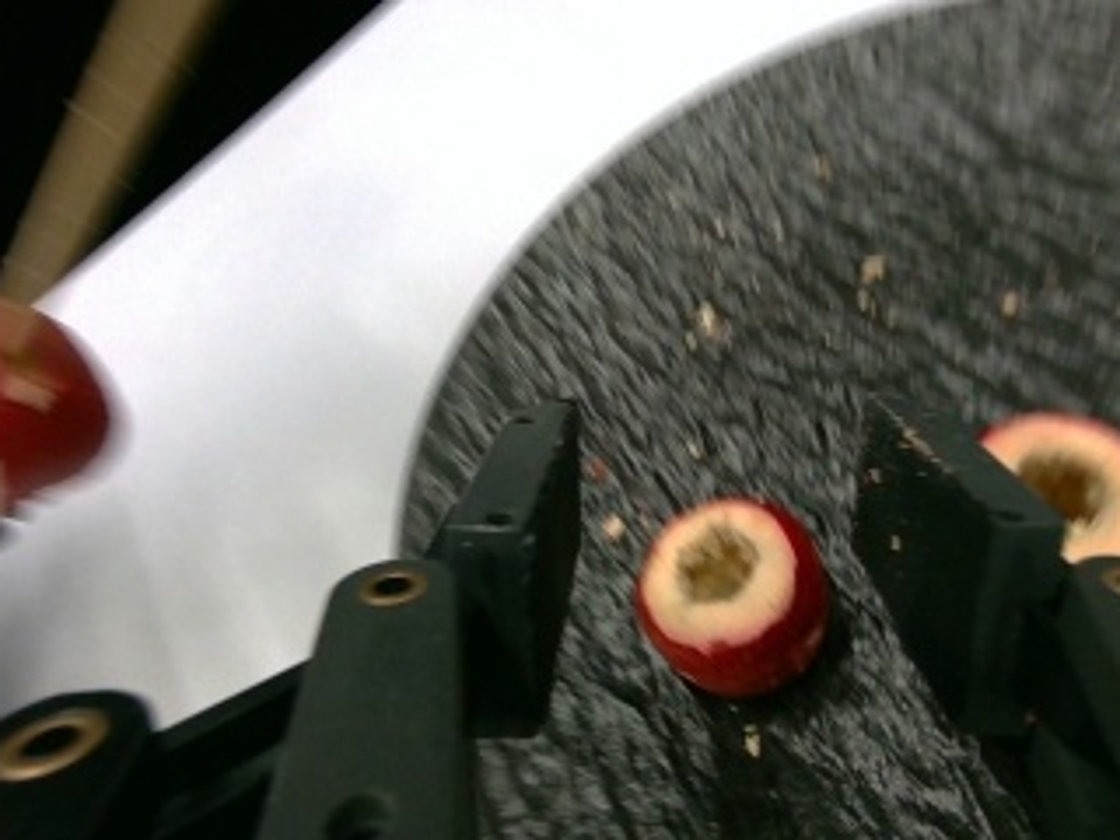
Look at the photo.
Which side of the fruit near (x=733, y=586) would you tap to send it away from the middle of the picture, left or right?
Left

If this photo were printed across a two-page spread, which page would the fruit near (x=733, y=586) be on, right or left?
Right

